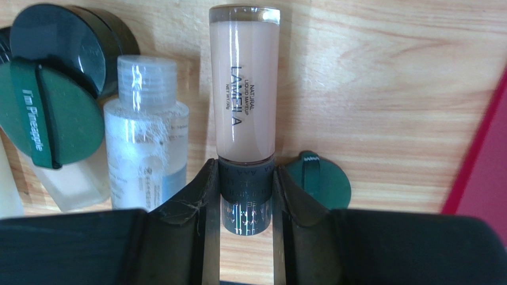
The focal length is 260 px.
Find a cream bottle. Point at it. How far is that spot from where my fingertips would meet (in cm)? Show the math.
Where the fingertips would meet: pixel (248, 171), depth ≈ 14.9 cm
Cream bottle: pixel (243, 24), depth ≈ 10.1 cm
Forward = object depth - fingertip depth = 10.1 - 14.9 = -4.8 cm
Right of the fingertips ≈ -0.2 cm
Down from the fingertips ≈ -6.4 cm
Total distance = sqrt(forward^2 + right^2 + down^2) = sqrt((-4.8)^2 + (-0.2)^2 + (-6.4)^2) = 8.0 cm
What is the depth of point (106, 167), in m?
0.14
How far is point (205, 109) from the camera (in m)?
0.15
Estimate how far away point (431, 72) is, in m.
0.13
